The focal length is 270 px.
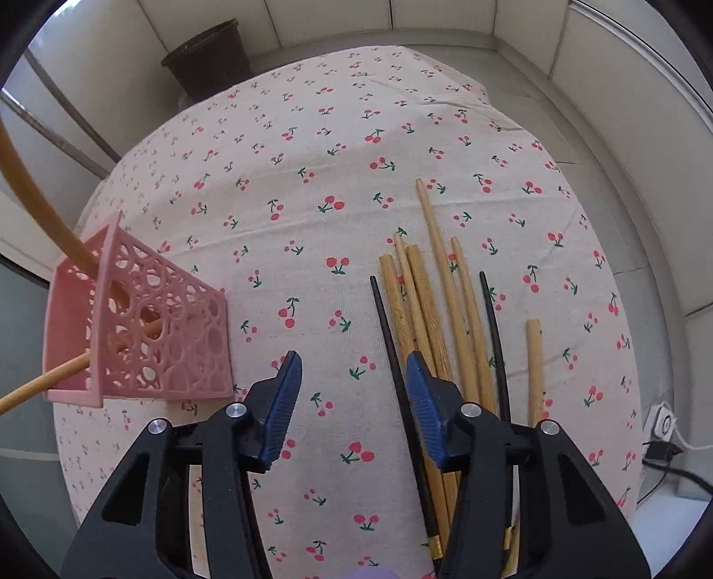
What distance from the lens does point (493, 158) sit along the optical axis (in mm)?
179

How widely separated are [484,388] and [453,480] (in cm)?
5.3

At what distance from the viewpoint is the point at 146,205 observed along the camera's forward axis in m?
0.210

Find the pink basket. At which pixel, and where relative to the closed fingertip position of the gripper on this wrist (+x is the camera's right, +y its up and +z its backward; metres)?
(146,330), offset (-0.089, 0.018, 0.039)

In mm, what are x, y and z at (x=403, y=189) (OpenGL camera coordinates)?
(32, 69, -175)

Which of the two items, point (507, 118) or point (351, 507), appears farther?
point (507, 118)

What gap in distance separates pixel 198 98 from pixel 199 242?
0.763 meters

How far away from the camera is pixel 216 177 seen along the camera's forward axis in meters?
0.200

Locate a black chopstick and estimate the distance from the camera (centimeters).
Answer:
(390, 344), 14.5 centimeters

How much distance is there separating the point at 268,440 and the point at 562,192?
24.5 centimetres

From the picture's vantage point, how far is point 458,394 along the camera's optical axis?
8.7cm

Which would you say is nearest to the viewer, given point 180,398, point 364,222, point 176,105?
point 180,398

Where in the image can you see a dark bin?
[209,58]

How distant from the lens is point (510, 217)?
161mm

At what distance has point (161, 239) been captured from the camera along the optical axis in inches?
7.78

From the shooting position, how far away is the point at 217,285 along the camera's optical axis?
17.5 centimetres

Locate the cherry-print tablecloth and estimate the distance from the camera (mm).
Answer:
[311, 147], 192 mm

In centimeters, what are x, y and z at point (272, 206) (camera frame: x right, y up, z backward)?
(-6.0, 6.1, -18.6)

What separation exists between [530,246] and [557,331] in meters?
0.058

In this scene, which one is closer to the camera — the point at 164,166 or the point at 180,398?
the point at 180,398

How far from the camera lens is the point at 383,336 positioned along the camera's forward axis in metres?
0.148
